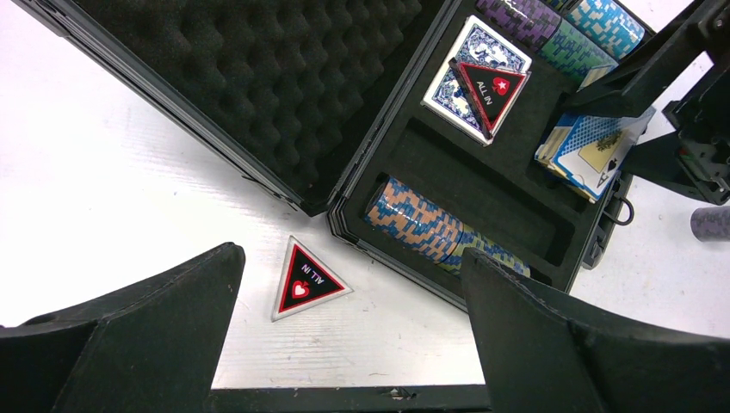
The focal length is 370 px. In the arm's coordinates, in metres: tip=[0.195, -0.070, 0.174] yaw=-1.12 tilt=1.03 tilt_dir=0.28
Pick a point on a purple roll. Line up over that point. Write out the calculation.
Purple roll: pixel (525, 17)
Spot straight below the gripper: (304, 253)
Gap right in the picture: about 0.170 m
Gap up in the picture: about 0.198 m
Picture right, in the arm's axes = (cos(yaw), sin(yaw)) = (cos(-1.12), sin(-1.12)) = (0.436, -0.900)
Picture up, in the arm's axes = (-sin(yaw), cos(yaw)) = (0.900, 0.436)
Move = gap right * picture right + gap up * picture up = 0.170 * (0.436, -0.900) + 0.198 * (0.900, 0.436) = (0.252, -0.067) m
Target = tip + move = (0.195, -0.070) + (0.252, -0.067) = (0.447, -0.137) m
Length of the move = sqrt(0.252^2 + (-0.067)^2) = 0.261 m
Lined up to begin with (within 0.02 m)? 0.261 >= 0.02, so no
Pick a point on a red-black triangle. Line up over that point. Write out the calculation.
Red-black triangle: pixel (310, 284)
Spot straight below the gripper: (304, 253)
Gap right in the picture: about 0.006 m
Gap up in the picture: about -0.025 m
Picture right, in the arm's axes = (cos(yaw), sin(yaw)) = (cos(-1.12), sin(-1.12)) = (0.436, -0.900)
Picture up, in the arm's axes = (-sin(yaw), cos(yaw)) = (0.900, 0.436)
Move = gap right * picture right + gap up * picture up = 0.006 * (0.436, -0.900) + (-0.025) * (0.900, 0.436) = (-0.020, -0.016) m
Target = tip + move = (0.195, -0.070) + (-0.020, -0.016) = (0.175, -0.086) m
Length of the move = sqrt((-0.020)^2 + (-0.016)^2) = 0.026 m
Lined up to begin with (within 0.02 m)? 0.026 >= 0.02, so no
